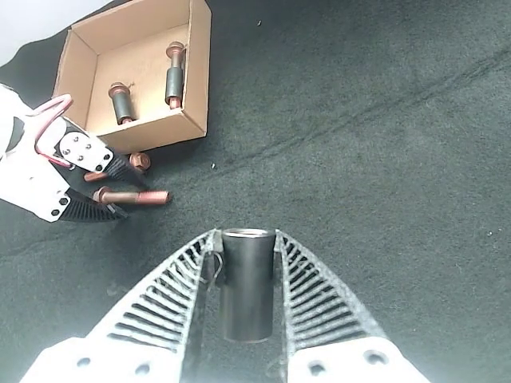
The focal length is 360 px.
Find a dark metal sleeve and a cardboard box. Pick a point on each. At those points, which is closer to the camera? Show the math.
Dark metal sleeve: at (247, 287), depth ≈ 12.6 cm
Cardboard box: at (120, 44), depth ≈ 42.2 cm
Depths: 12.6 < 42.2
Answer: dark metal sleeve
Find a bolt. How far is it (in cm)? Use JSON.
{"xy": [104, 195], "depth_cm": 33.0}
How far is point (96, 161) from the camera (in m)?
0.27
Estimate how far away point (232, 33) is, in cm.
37.2
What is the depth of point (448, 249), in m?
0.22
